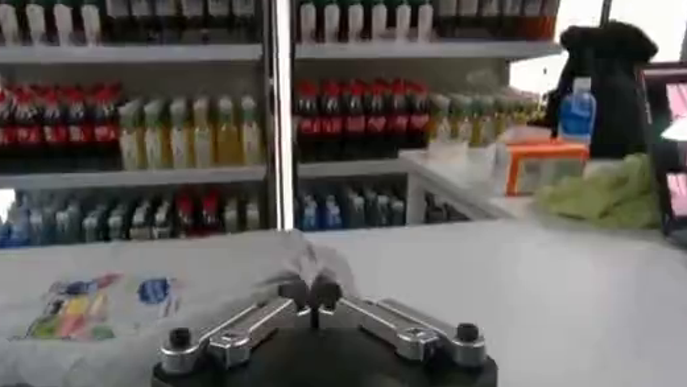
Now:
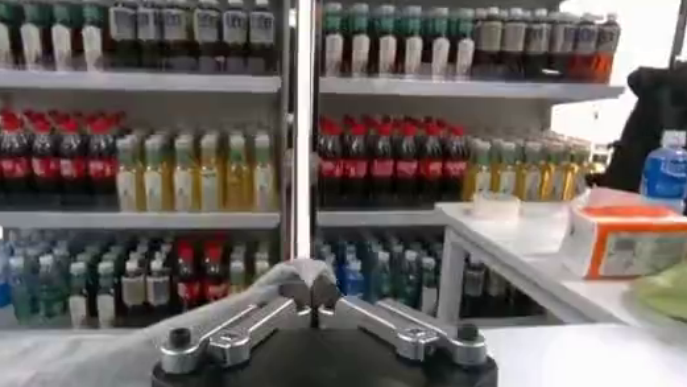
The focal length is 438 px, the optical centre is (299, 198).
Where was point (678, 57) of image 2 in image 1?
[608, 15]
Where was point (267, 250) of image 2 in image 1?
[256, 201]
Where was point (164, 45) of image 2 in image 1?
[156, 20]
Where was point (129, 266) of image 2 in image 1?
[136, 219]
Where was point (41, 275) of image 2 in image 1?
[58, 231]
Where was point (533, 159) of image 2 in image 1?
[488, 111]
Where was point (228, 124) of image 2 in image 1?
[217, 90]
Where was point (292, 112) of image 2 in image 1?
[272, 77]
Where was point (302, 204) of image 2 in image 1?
[286, 159]
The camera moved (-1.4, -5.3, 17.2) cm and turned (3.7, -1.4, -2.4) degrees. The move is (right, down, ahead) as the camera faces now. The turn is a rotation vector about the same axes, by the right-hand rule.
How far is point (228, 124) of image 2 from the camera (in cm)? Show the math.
Match in image 1: (217, 90)
Lens distortion: small
Corrected for the turn = (217, 90) rotated by (-3.7, 1.4, 2.4) degrees = (233, 117)
Shift in y = 117 − 124 = -7 px, too small to triangulate
Depth ≈ 150.3 cm
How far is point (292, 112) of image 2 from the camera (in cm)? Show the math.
Match in image 1: (272, 77)
Lens distortion: small
Corrected for the turn = (272, 77) rotated by (-3.7, 1.4, 2.4) degrees = (287, 106)
Shift in y = 106 − 112 = -6 px, too small to triangulate
Depth ≈ 105.0 cm
